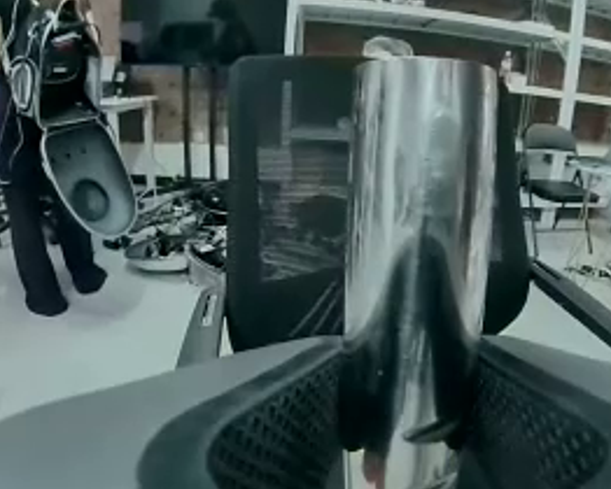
Query: Which sits further from the lens, pixel (495, 278) or pixel (269, 38)? Tell me briefly.
Result: pixel (269, 38)
Query: How far is pixel (127, 75) from where the picture was taken? Answer in a sentence.
Result: Pixel (127, 75) sits about 9.0 ft away.
Query: Between pixel (278, 96) and pixel (190, 217), which is further from where the shot was taken? Answer in a sentence.
Result: The more distant is pixel (190, 217).
Query: Would pixel (357, 40) be more than 4 ft from the camera in this shot? Reply YES or NO.
Result: YES
Query: Estimate how far from the lens pixel (283, 222) is. Answer in a sentence.
Result: I'd estimate 1.7 ft.
Query: Taking depth into account, what's the distance between pixel (269, 38) and pixel (357, 40)? Tell me briefly.
Result: roughly 2.6 ft
